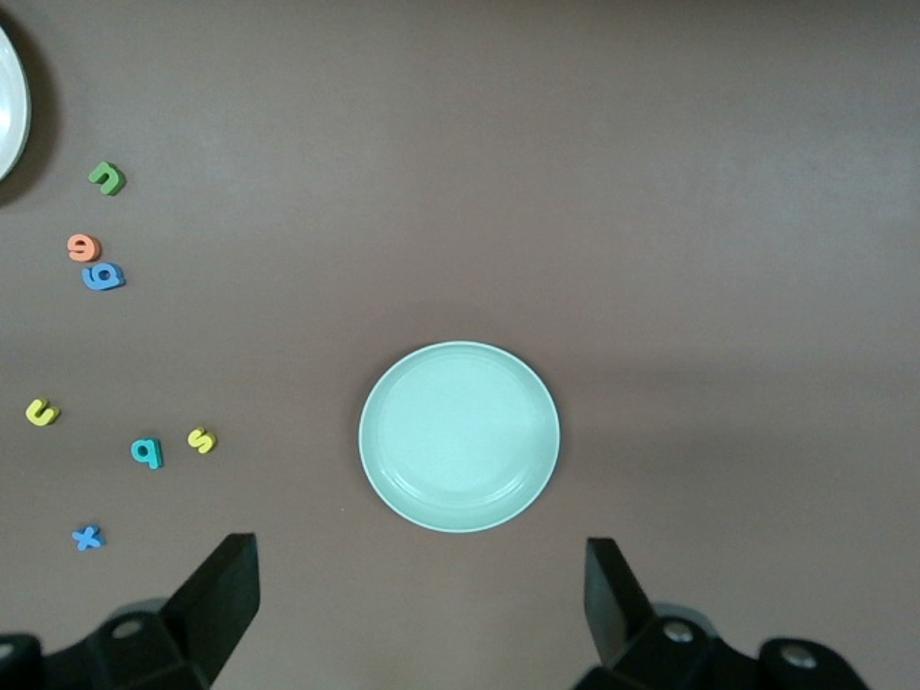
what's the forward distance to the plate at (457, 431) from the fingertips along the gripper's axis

39.9 centimeters

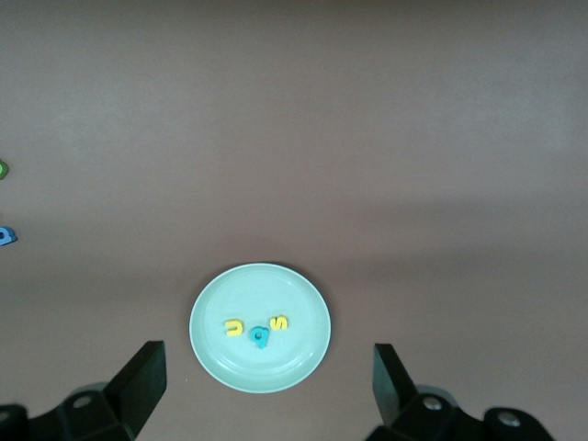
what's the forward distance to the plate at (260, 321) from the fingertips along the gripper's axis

34.2 centimeters

